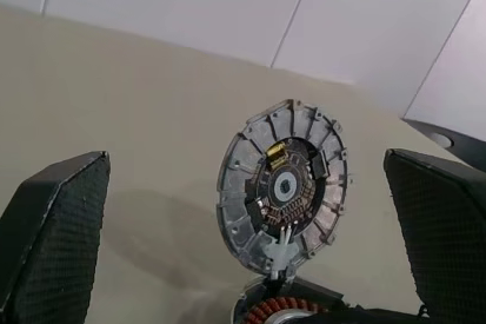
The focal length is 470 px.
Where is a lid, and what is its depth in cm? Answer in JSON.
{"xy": [284, 172], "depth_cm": 23.9}
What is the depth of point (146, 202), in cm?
30.9
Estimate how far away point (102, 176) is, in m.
0.102
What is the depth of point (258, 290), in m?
0.230
